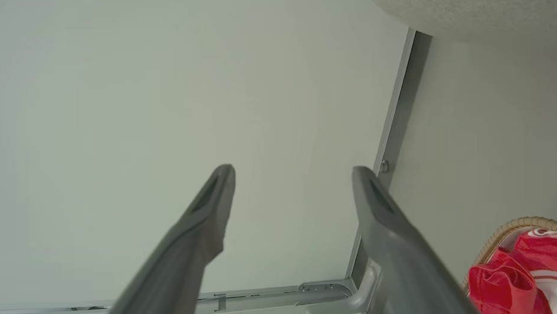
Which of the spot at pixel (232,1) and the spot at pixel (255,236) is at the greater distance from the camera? the spot at pixel (255,236)
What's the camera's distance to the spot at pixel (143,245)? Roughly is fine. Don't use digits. seventy-eight centimetres
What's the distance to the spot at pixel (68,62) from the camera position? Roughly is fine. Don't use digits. fifty-six centimetres
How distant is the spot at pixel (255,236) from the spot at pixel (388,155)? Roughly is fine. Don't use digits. forty-five centimetres
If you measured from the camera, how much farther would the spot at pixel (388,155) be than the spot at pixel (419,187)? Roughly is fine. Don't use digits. fourteen centimetres
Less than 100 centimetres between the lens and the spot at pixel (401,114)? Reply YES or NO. YES
